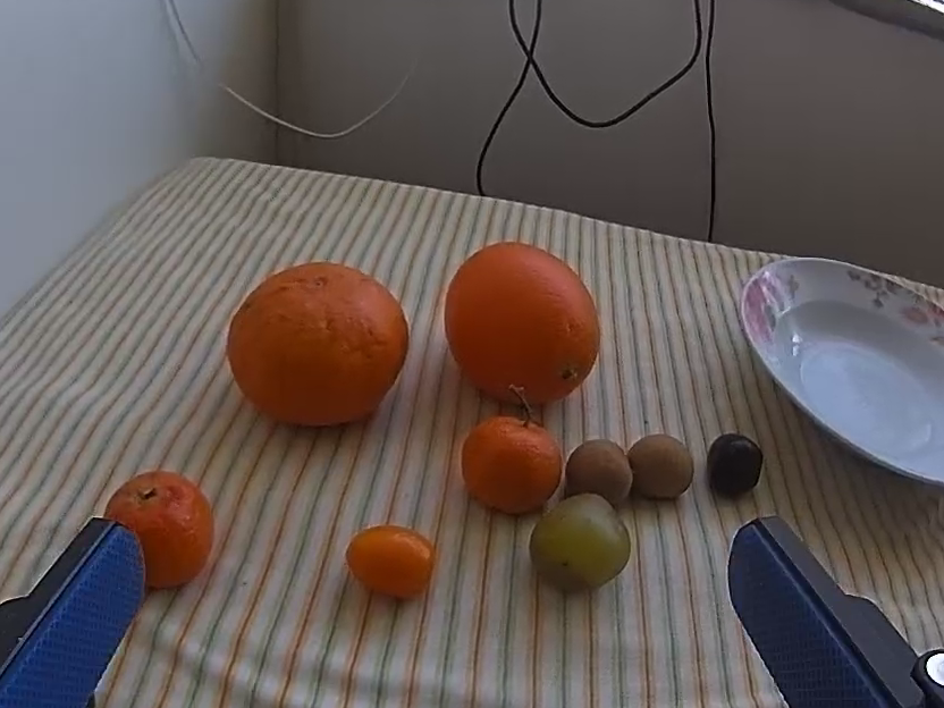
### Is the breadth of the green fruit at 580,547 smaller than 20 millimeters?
No.

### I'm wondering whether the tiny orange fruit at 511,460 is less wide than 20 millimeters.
No.

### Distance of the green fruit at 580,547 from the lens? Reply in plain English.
Looks like 212 millimeters.

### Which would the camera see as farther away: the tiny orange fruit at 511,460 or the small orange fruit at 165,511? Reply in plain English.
I think the tiny orange fruit.

